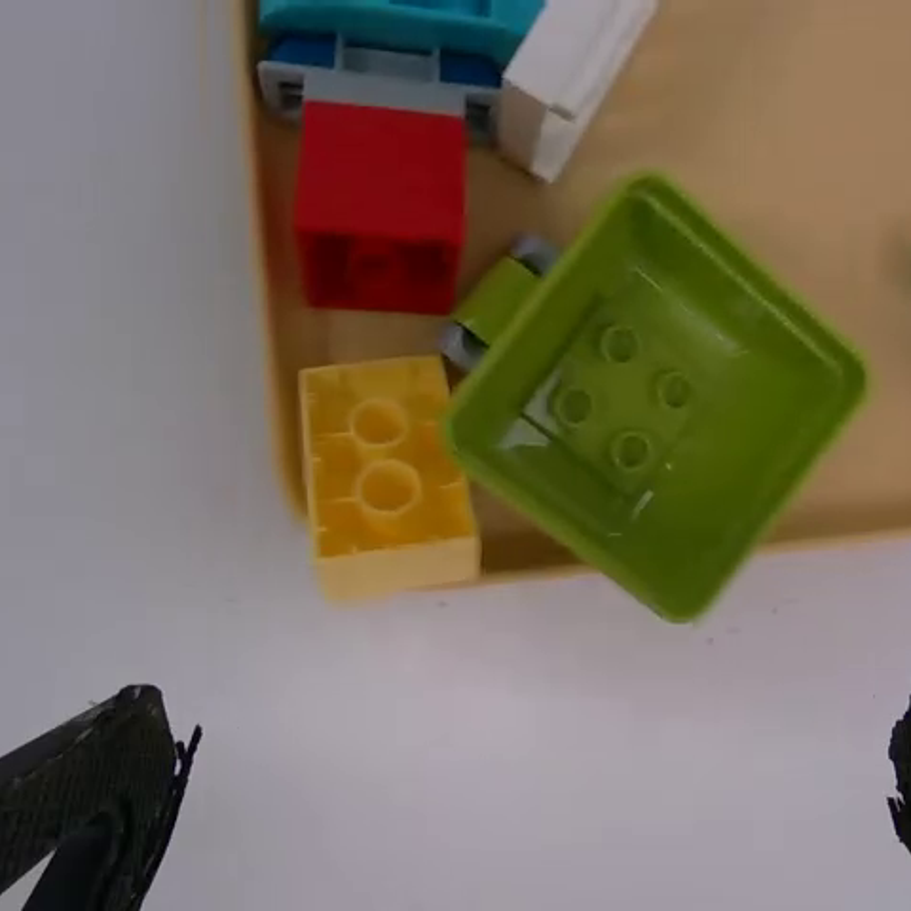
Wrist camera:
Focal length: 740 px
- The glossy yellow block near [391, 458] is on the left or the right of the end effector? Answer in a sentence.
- With the gripper as reference, the glossy yellow block near [391, 458] sits to the left.
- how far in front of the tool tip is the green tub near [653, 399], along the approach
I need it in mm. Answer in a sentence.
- For the fingertips to be even with the green tub near [653, 399], the arm must advance 85 millimeters.
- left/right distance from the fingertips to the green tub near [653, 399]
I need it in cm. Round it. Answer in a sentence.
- Compared with the fingertips, the green tub near [653, 399] sits off to the side by 3 centimeters to the right.
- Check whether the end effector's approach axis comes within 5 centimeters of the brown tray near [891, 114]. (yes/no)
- no
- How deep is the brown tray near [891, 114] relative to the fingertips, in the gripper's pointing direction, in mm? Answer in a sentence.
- Only counting the approach direction, the brown tray near [891, 114] is forward of the fingertip plane by 140 millimeters.
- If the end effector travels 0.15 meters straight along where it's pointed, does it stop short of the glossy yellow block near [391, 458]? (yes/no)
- no
